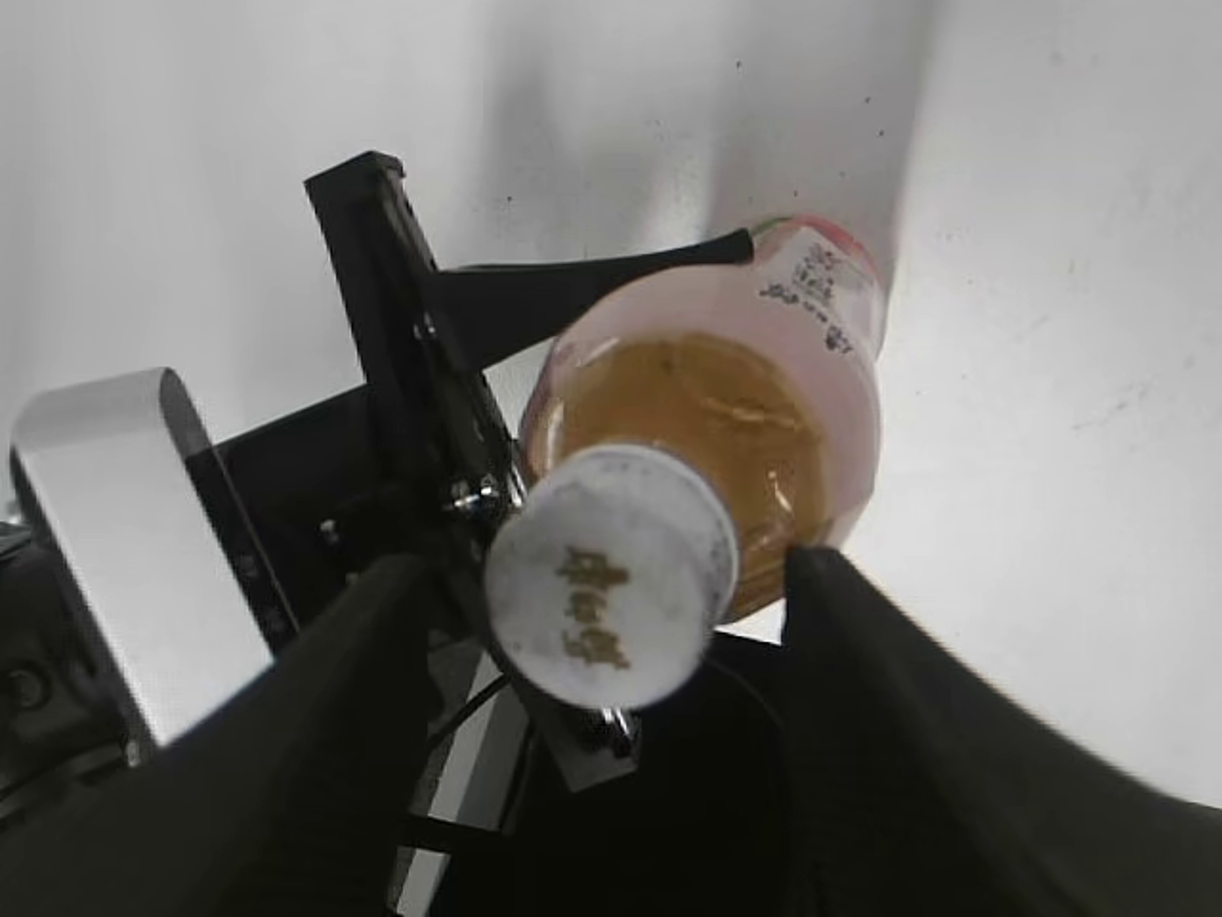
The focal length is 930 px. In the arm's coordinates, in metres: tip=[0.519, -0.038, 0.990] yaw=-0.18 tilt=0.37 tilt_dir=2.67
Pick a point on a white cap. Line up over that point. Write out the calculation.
White cap: at (613, 574)
Where the gripper would land: (606, 620)
Gap right in the image: about 0.006 m
Gap up in the image: about 0.014 m
Image right, in the arm's axes = (cos(yaw), sin(yaw)) = (cos(-0.18), sin(-0.18)) = (0.984, -0.179)
Image up, in the arm's axes = (-sin(yaw), cos(yaw)) = (0.179, 0.984)
Move = gap right * image right + gap up * image up = 0.006 * (0.984, -0.179) + 0.014 * (0.179, 0.984) = (0.008, 0.013) m
Target = tip + move = (0.519, -0.038) + (0.008, 0.013) = (0.527, -0.025) m
Distance to move = sqrt(0.008^2 + 0.013^2) = 0.015 m
Already lined up (within 0.02 m)? 0.015 < 0.02, so yes
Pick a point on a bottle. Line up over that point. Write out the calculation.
Bottle: at (701, 419)
Where the gripper would land: (606, 620)
Gap right in the image: about 0.006 m
Gap up in the image: about 0.021 m
Image right, in the arm's axes = (cos(yaw), sin(yaw)) = (cos(-0.18), sin(-0.18)) = (0.984, -0.179)
Image up, in the arm's axes = (-sin(yaw), cos(yaw)) = (0.179, 0.984)
Move = gap right * image right + gap up * image up = 0.006 * (0.984, -0.179) + 0.021 * (0.179, 0.984) = (0.010, 0.020) m
Target = tip + move = (0.519, -0.038) + (0.010, 0.020) = (0.529, -0.018) m
Distance to move = sqrt(0.010^2 + 0.020^2) = 0.022 m
Already lined up (within 0.02 m)? 0.022 >= 0.02, so no
